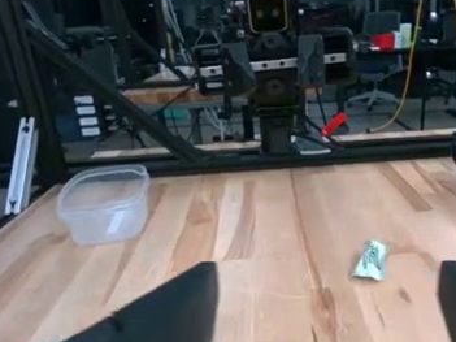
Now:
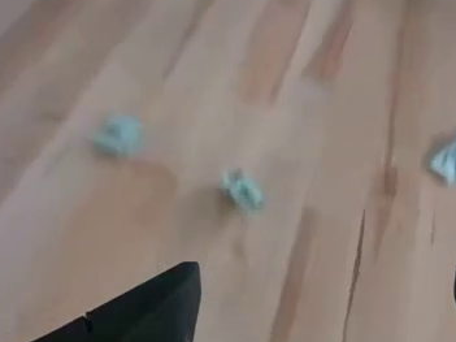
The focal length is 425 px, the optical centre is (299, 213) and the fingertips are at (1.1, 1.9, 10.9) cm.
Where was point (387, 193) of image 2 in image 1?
[327, 307]
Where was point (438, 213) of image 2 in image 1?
[379, 303]
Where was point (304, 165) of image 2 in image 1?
[246, 316]
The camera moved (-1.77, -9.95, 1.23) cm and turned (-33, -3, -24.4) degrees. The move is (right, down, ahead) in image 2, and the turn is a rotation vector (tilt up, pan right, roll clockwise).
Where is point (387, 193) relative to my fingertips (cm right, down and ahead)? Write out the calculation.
Same point in image 1: (327, 307)
Lens distortion: small
Corrected for the turn = (327, 307) rotated by (33, 3, 24.4) degrees = (362, 70)
Shift in y = 70 - 193 = -123 px
Pixels from centre = 70 - 213 = -143 px
Depth = (focal length · move down - pixels from centre · move ahead) / shift = (425 · (-9.95) - (-143) · 1.23) / (-123) = (-4228.75 - (-175.89)) / (-123) = -4052.86 / (-123) = 33.0 cm
Right of the camera = (x - centre x) · depth / focal length = (387 - 299) · 33.0 / 425 = 6.8 cm
Down from the camera = (y - centre y) · depth / focal length = (193 - 213) · 33.0 / 425 = -1.6 cm
Offset = (right, down, depth) - fingertips = (6.8, -1.6, 33.0) - (1.1, 1.9, 10.9) = (5.7, -3.5, 22.1) cm
Would the fingertips close on that exact spot? no
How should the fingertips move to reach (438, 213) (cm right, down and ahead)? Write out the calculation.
Same point in image 1: (379, 303)
Lens distortion: small
Corrected for the turn = (379, 303) rotated by (33, 3, 24.4) degrees = (412, 89)
Shift in y = 89 - 213 = -124 px
Pixels from centre = 89 - 213 = -124 px
Depth = (focal length · move down - pixels from centre · move ahead) / shift = (425 · (-9.95) - (-124) · 1.23) / (-124) = (-4228.75 - (-152.52)) / (-124) = -4076.23 / (-124) = 32.9 cm
Right of the camera = (x - centre x) · depth / focal length = (438 - 299) · 32.9 / 425 = 10.8 cm
Down from the camera = (y - centre y) · depth / focal length = (213 - 213) · 32.9 / 425 = 0.0 cm
Offset = (right, down, depth) - fingertips = (10.8, 0.0, 32.9) - (1.1, 1.9, 10.9) = (9.7, -1.9, 22.0) cm
Would the fingertips close on that exact spot? no
